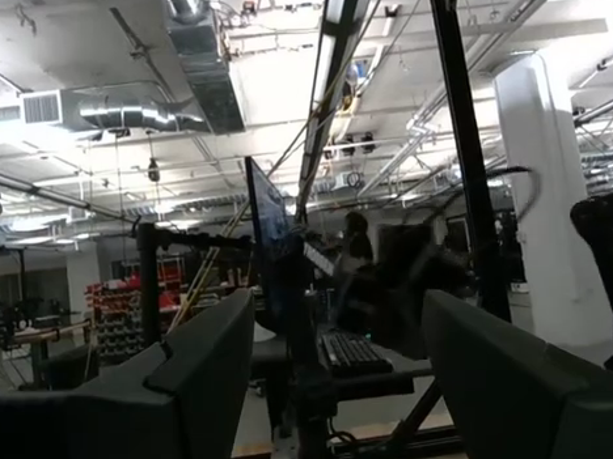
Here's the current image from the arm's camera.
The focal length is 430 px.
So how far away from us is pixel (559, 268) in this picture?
approx. 11.4 ft
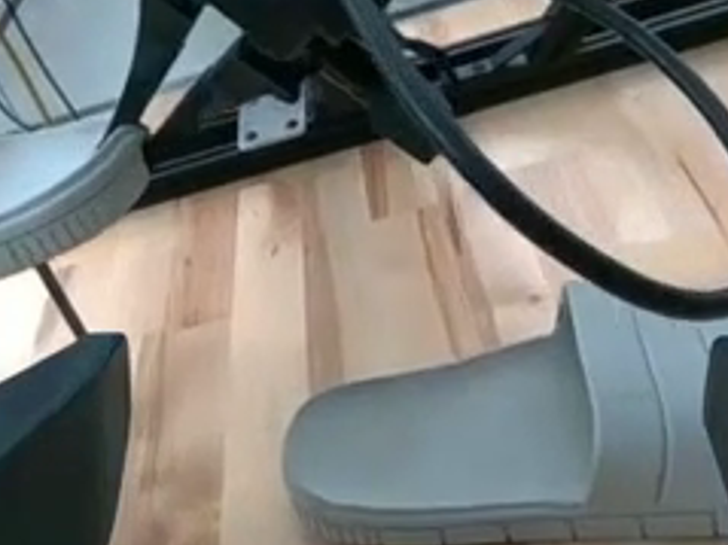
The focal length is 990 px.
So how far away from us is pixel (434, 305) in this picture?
approx. 1.7 ft
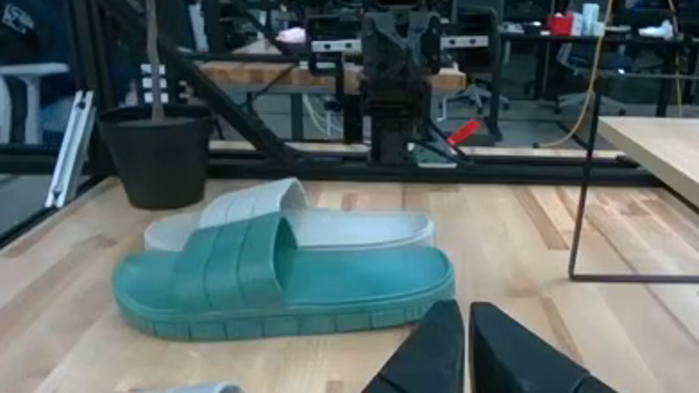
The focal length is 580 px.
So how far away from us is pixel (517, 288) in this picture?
approx. 1.6 ft
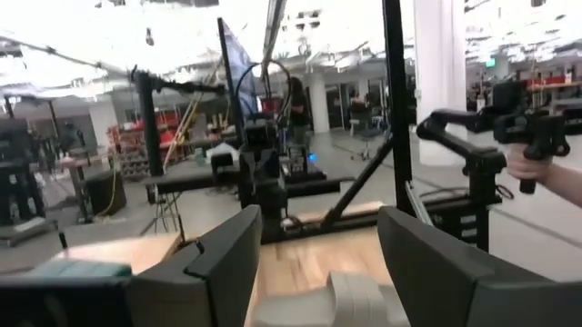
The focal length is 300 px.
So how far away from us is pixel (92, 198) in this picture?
approx. 11.9 ft
